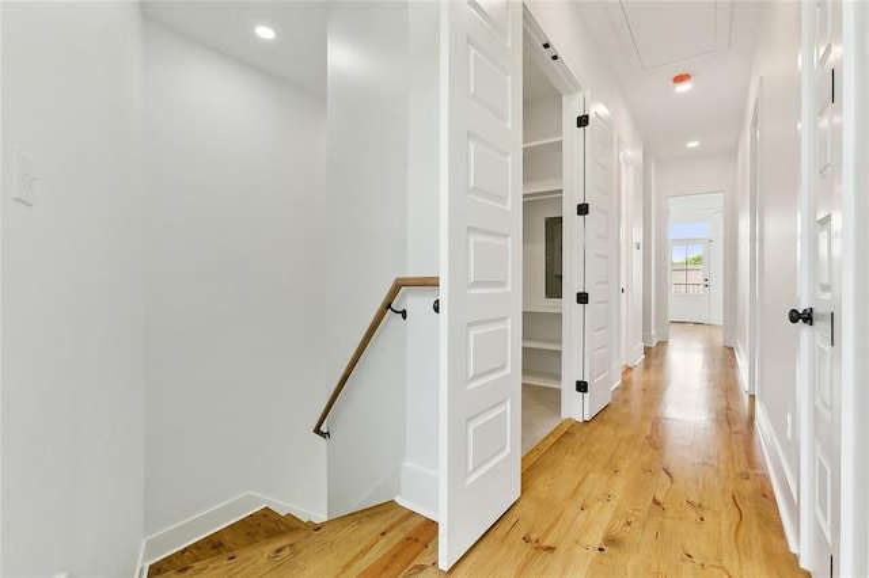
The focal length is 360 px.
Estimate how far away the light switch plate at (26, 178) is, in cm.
96.8
